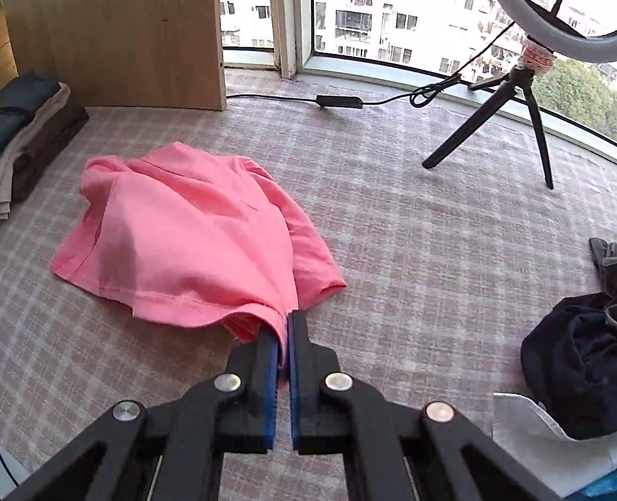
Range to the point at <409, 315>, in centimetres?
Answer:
30.4 centimetres.
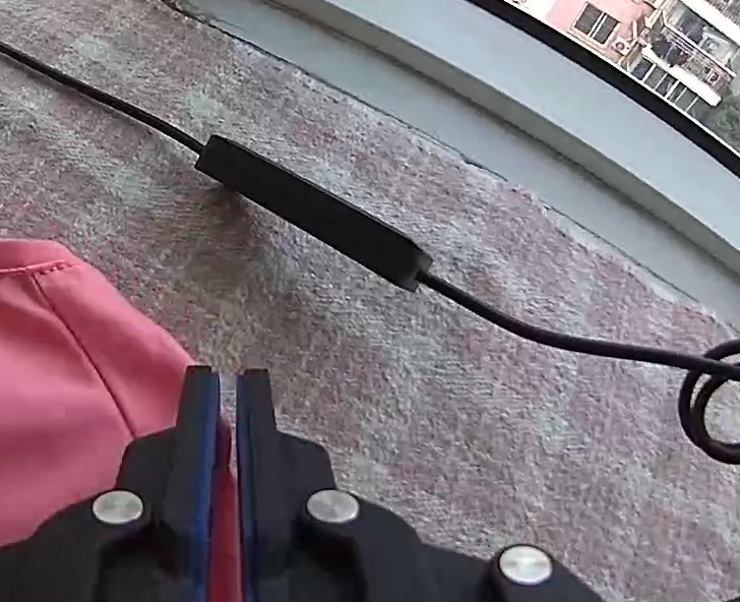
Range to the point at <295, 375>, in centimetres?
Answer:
16.7 centimetres.
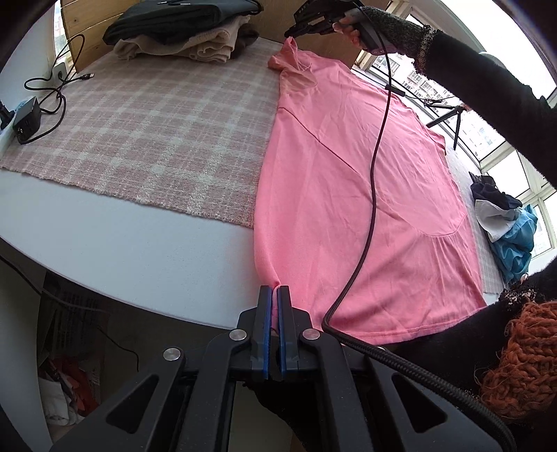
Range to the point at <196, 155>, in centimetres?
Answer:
18.0 centimetres.
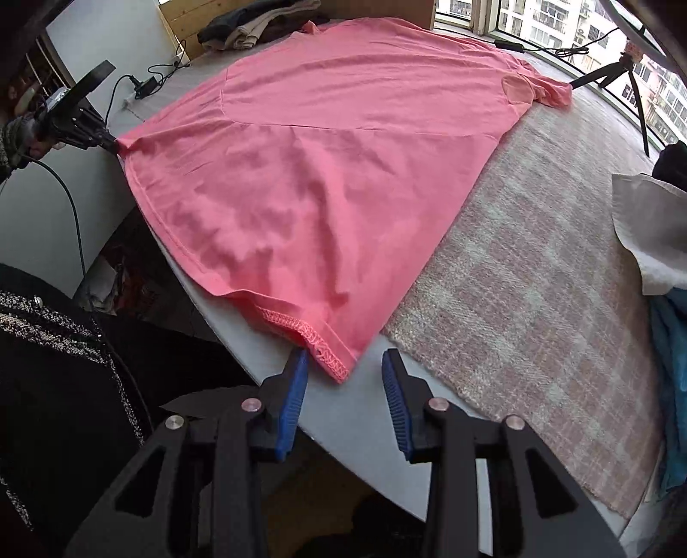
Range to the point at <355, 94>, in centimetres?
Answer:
21.2 centimetres.
